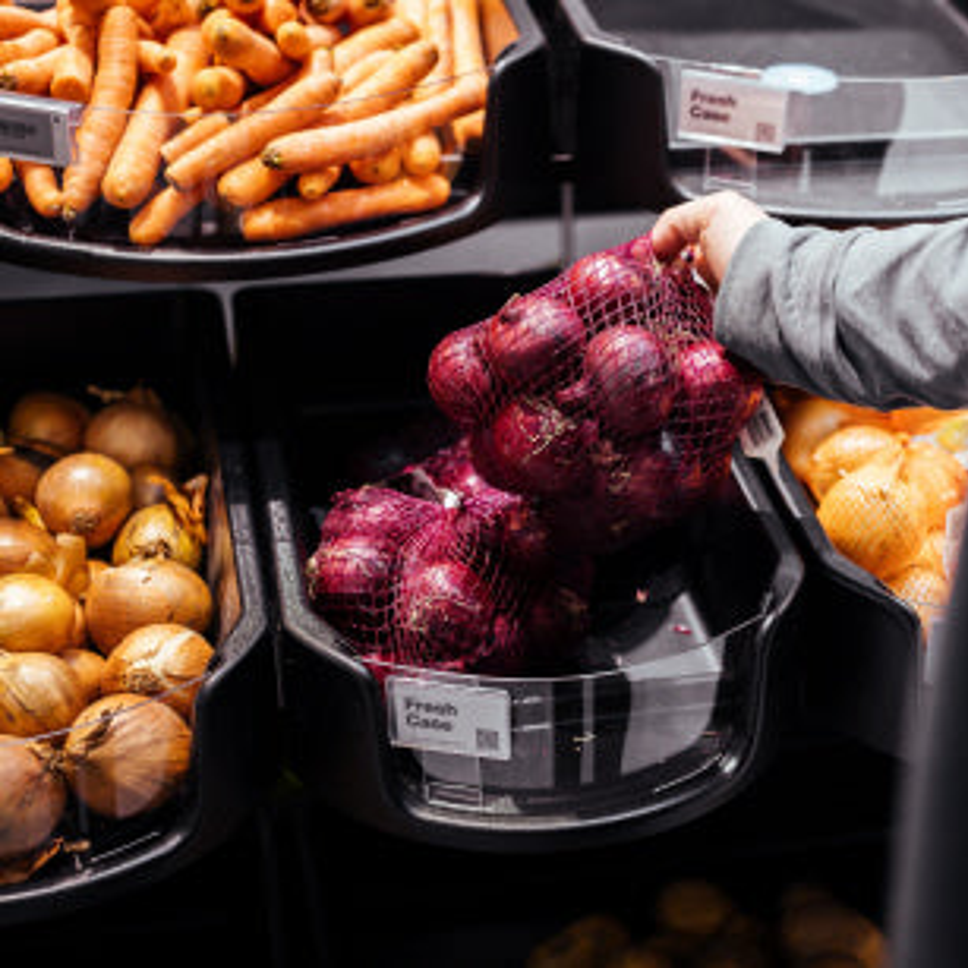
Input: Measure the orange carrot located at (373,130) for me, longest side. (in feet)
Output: Approximately 0.5 feet
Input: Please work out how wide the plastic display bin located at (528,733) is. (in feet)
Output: Approximately 1.2 feet
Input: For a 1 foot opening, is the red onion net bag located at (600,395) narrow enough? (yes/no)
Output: Yes
